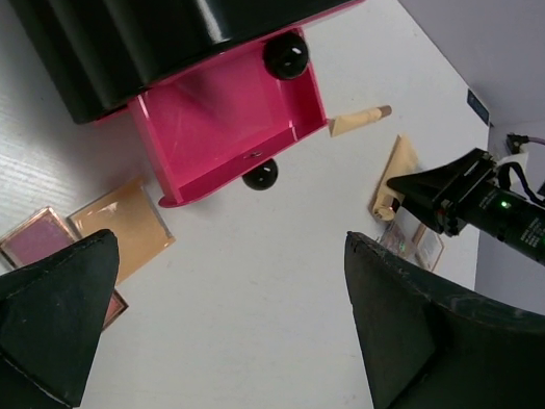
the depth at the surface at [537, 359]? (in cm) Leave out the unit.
5.3
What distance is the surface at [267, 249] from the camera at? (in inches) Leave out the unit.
17.7
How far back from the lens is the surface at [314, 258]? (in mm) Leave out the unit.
500
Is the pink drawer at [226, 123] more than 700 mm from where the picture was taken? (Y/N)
N
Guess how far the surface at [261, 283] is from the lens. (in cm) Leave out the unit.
44.2
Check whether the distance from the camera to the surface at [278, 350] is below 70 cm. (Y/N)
Y
